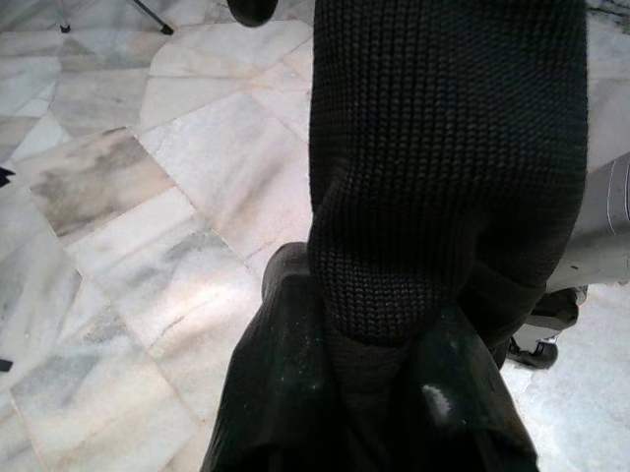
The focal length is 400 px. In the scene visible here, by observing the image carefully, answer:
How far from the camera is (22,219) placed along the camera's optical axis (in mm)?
1016

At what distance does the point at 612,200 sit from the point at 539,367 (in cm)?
52.5

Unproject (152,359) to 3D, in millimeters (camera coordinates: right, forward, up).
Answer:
(-343, 814, -253)

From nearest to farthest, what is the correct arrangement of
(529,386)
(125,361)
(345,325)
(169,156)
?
(345,325) → (529,386) → (125,361) → (169,156)

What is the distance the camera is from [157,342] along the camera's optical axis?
827 mm

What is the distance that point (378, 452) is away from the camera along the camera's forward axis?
0.06m

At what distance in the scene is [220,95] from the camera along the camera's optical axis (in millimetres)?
1109

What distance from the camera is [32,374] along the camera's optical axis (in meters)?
0.84

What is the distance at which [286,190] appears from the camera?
944 millimetres

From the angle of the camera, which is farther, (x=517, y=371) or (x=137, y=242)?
(x=137, y=242)

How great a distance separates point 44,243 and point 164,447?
59.1cm

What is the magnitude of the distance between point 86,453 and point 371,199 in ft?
3.06

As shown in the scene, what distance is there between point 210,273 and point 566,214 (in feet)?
2.84

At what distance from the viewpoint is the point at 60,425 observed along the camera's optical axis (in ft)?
2.57

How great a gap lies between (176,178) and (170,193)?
4.4cm

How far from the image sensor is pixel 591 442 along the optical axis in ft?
2.09

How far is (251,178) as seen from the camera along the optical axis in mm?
973

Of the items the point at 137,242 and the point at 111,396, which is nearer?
the point at 111,396

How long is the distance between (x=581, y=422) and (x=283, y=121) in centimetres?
88.9

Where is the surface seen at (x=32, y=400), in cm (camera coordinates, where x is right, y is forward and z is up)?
(-58.8, 81.3, -33.8)

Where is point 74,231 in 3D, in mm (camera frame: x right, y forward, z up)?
(-605, 977, 12)

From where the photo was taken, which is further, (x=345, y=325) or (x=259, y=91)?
(x=259, y=91)

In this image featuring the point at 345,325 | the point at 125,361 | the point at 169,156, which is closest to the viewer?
the point at 345,325
